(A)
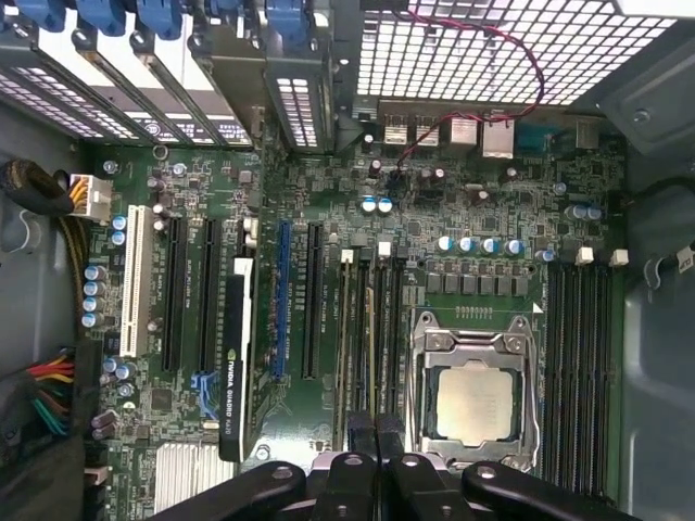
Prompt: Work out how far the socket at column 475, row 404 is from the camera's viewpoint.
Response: Approximately 9.8 inches.

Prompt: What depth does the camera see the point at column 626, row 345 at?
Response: Approximately 10.1 inches.

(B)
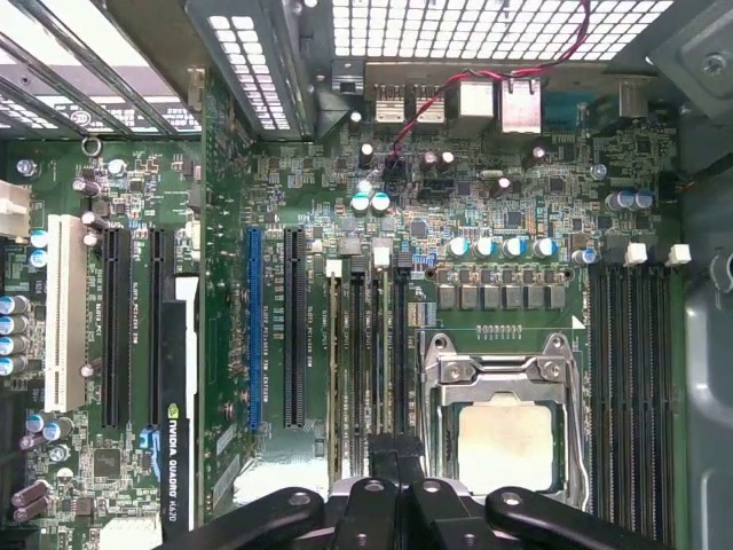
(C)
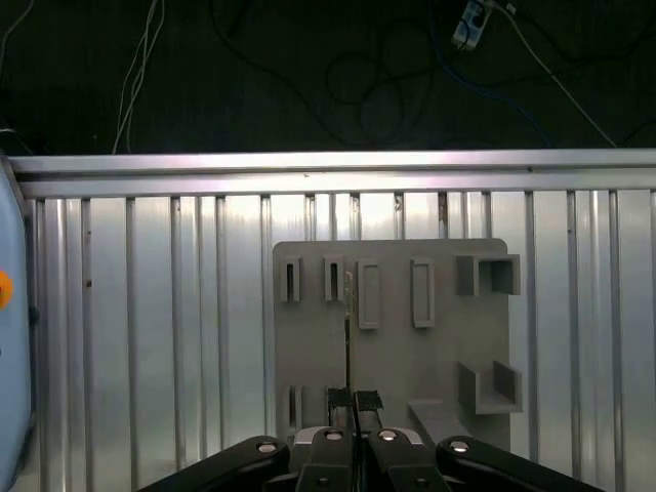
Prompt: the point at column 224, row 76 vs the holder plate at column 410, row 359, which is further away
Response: The point at column 224, row 76.

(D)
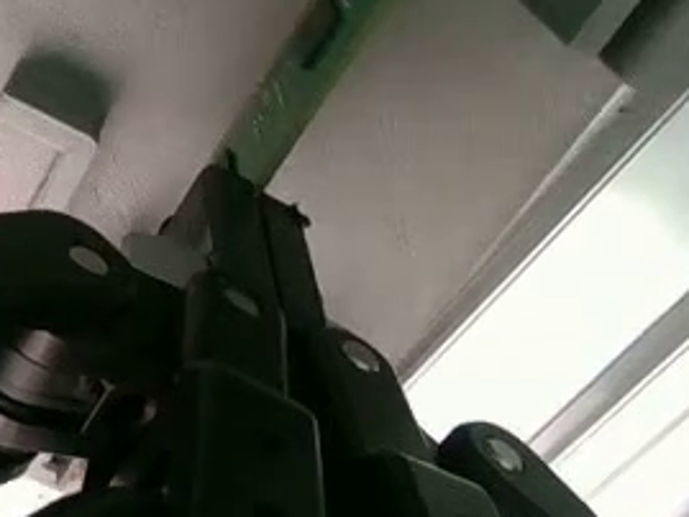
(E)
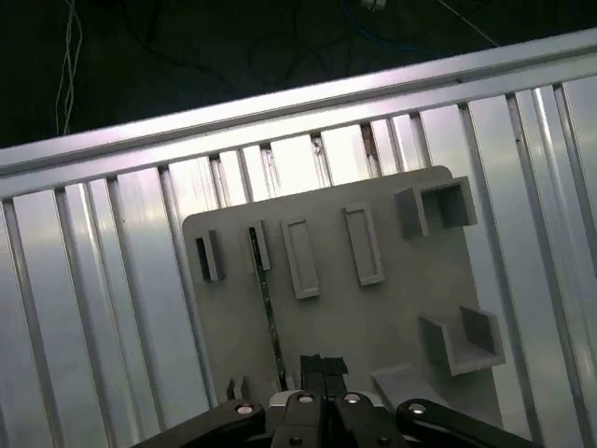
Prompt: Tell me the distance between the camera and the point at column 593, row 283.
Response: Approximately 11.4 inches.

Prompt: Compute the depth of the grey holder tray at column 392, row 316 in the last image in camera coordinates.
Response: Approximately 10.9 inches.

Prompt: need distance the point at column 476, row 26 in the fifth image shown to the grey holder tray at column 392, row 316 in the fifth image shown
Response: Approximately 48.2 inches.

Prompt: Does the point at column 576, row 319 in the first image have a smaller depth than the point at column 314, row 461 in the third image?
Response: No.

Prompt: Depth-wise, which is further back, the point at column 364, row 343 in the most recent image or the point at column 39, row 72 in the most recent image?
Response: The point at column 39, row 72 in the most recent image.

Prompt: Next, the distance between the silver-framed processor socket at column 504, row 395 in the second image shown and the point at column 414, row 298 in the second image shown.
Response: Approximately 2.4 inches.

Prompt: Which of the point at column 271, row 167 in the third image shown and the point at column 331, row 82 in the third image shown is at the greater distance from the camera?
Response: The point at column 331, row 82 in the third image shown.

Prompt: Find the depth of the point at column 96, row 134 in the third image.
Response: Approximately 46.5 inches.

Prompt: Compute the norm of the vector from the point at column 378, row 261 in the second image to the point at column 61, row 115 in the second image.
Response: Approximately 5.8 inches.

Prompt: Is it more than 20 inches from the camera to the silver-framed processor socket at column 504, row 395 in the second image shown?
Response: No.

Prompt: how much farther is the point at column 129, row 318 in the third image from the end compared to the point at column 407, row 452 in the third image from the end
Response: Approximately 9.9 inches.

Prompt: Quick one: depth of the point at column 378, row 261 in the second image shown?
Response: Approximately 7.7 inches.

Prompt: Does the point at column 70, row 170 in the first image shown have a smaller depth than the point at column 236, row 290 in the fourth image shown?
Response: No.

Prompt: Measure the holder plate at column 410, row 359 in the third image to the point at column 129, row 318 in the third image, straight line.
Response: Approximately 9.9 inches.

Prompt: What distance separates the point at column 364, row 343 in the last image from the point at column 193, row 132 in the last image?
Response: Approximately 8.2 inches.

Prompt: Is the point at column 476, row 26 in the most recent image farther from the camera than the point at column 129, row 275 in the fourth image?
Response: Yes.

